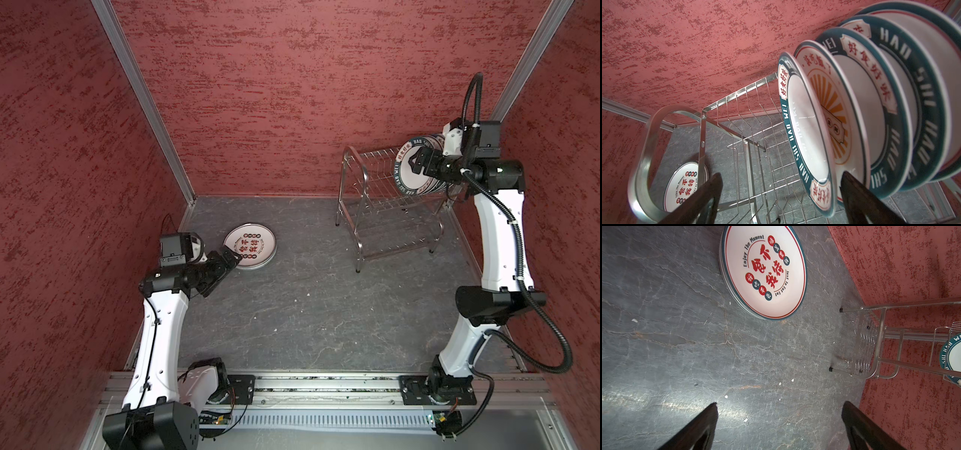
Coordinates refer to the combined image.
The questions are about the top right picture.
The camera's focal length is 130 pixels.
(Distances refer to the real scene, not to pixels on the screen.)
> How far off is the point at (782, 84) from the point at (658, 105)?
approximately 715 mm
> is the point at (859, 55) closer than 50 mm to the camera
no
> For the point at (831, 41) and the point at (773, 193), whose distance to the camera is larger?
the point at (773, 193)
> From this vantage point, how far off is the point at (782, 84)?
approximately 215 mm
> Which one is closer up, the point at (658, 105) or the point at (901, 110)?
the point at (901, 110)
